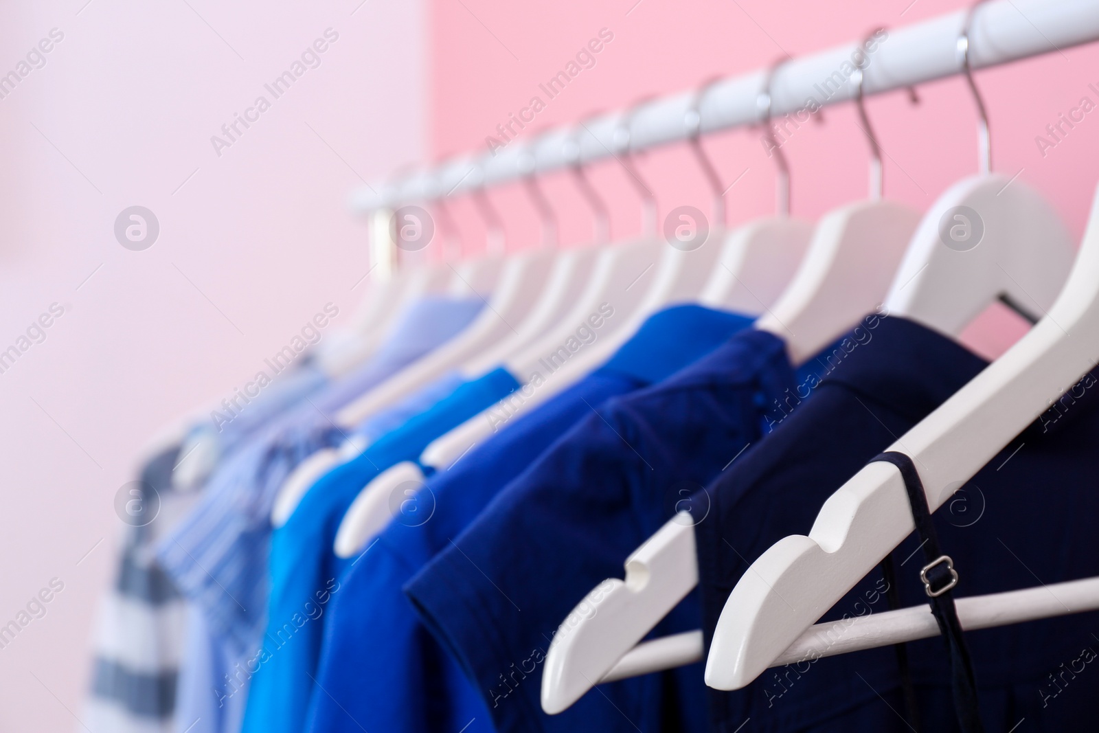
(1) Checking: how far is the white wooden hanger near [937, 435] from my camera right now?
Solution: About 53.2 cm
